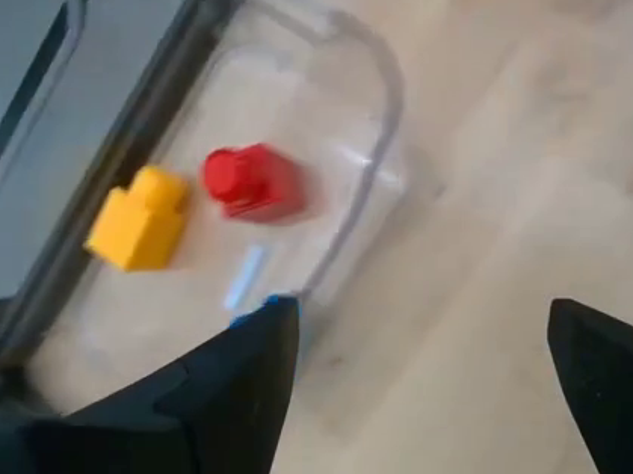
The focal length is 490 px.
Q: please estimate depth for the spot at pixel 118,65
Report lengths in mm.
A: roughly 318 mm
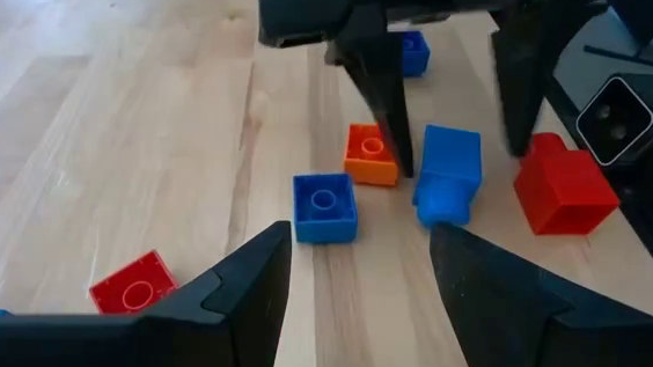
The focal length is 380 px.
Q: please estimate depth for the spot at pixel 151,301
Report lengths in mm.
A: roughly 165 mm
